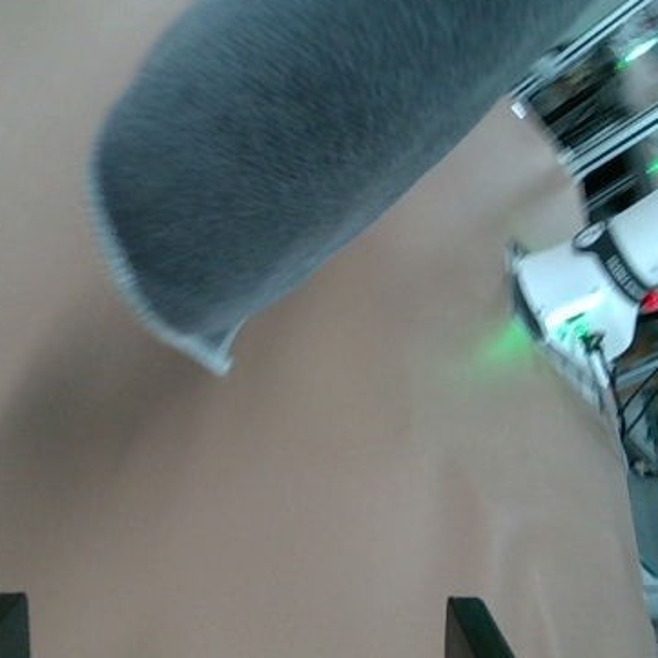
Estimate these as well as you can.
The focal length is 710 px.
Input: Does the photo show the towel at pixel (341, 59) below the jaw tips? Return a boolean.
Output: False.
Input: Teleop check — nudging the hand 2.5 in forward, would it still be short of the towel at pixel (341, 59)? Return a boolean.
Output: True
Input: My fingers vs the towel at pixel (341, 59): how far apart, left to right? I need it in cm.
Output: Right: 2.9 cm.
